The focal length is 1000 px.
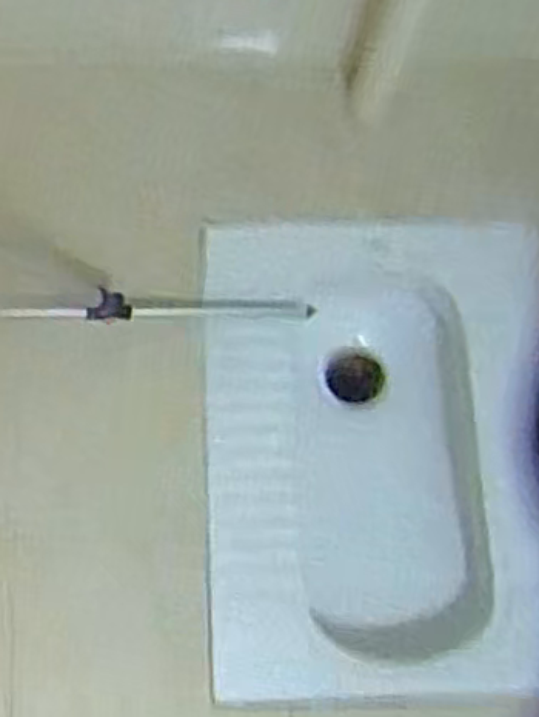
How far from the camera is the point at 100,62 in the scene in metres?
1.167

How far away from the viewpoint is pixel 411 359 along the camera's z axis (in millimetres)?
1305

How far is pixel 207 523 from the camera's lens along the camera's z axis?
107.3 cm

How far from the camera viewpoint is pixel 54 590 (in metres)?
1.042

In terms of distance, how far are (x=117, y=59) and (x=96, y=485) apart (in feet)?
1.622

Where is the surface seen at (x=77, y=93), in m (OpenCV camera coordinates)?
(-0.229, -0.315, 1.190)

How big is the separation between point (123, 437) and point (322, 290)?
34.9 centimetres

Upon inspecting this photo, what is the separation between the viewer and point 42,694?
3.314ft

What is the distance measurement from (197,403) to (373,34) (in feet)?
1.512

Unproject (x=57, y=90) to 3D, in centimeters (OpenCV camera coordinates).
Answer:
(-25.3, -31.9, 118.8)

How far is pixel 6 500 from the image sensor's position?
105.2 centimetres

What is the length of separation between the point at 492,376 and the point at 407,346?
11.3cm

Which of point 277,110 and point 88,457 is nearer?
point 88,457

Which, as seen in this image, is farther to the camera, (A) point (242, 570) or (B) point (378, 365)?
(B) point (378, 365)

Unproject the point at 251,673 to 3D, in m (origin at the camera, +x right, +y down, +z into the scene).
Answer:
(-0.019, 0.334, 1.041)

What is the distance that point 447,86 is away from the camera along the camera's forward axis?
1174 millimetres

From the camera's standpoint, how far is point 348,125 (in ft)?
3.984

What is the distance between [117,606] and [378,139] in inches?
24.52

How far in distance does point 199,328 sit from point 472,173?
36.9cm

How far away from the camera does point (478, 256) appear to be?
48.34 inches
